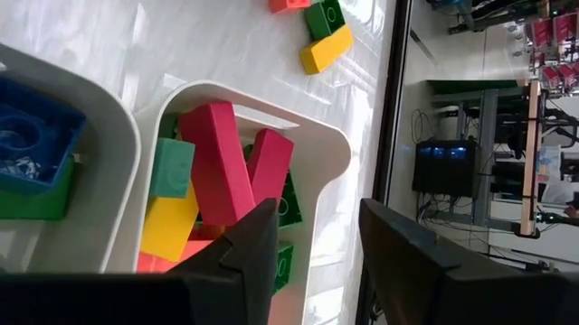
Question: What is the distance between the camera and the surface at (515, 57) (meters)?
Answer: 3.381 meters or so.

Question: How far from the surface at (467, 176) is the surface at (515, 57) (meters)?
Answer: Straight line: 1.736 meters.

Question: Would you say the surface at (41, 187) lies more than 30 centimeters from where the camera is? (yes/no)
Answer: no

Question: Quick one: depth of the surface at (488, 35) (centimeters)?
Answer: I'd say 353.1 centimeters.

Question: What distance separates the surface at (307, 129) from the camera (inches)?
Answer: The camera is 7.5 inches from the surface at (307, 129).

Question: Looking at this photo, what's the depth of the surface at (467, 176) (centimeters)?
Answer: Estimated at 280.4 centimeters.

